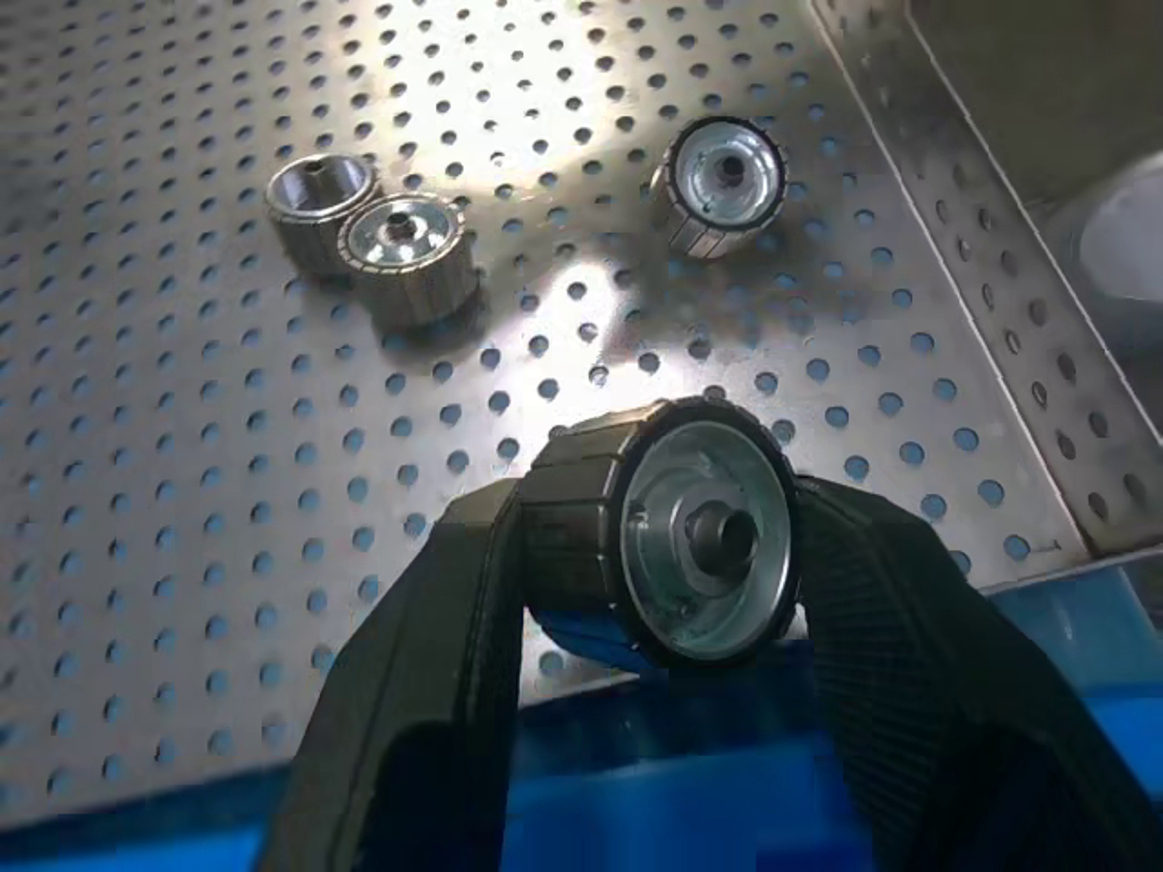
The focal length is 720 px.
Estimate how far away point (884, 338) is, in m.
0.201
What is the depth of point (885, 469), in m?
0.188
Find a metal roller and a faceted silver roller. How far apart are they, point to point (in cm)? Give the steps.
Metal roller: pixel (656, 507), depth ≈ 9.8 cm
Faceted silver roller: pixel (406, 253), depth ≈ 20.8 cm
Offset in the image plane ≈ 8.9 cm
Depth offset = 20.8 - 9.8 = 11.0 cm
Distance = sqrt(offset in the image plane^2 + depth offset^2) = sqrt(8.9^2 + 11.0^2) = 14.1 cm
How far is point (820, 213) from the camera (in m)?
0.218
